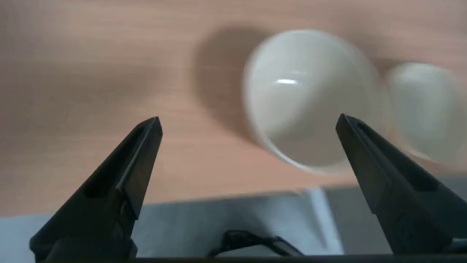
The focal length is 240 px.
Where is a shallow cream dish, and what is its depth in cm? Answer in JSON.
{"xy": [428, 110], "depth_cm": 35.4}
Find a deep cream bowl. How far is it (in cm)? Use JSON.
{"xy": [309, 98], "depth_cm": 30.3}
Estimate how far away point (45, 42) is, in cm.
25.9
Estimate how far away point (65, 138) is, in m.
0.247
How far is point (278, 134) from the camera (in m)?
0.294
